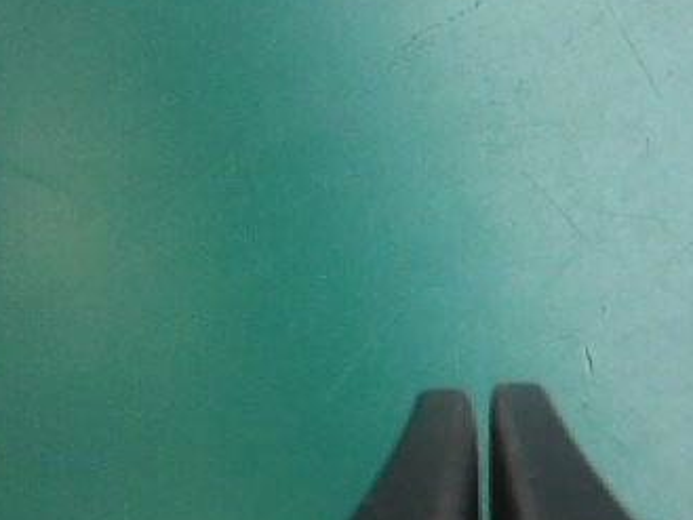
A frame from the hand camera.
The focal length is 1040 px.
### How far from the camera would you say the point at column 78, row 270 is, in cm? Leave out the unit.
32.6

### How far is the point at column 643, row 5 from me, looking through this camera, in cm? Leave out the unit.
30.6

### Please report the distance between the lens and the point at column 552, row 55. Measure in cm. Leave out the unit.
30.8

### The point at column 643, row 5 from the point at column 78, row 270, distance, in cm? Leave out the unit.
18.9

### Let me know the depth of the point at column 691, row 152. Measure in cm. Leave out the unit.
28.8

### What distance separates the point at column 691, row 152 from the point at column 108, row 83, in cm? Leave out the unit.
18.5

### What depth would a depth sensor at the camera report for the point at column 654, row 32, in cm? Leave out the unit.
30.3

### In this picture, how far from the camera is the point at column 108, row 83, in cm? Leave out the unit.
34.5

